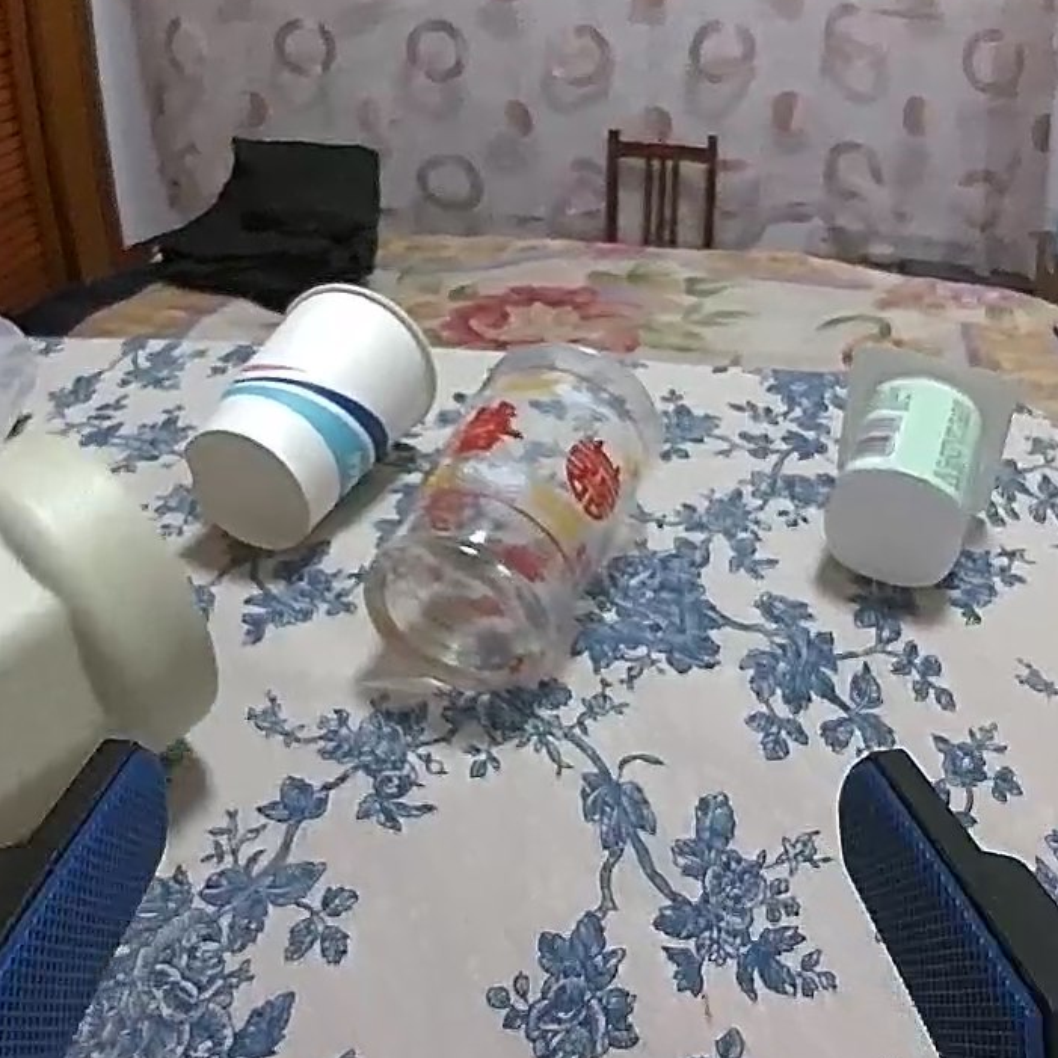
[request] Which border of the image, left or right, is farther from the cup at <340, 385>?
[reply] right
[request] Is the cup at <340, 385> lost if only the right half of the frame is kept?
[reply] yes
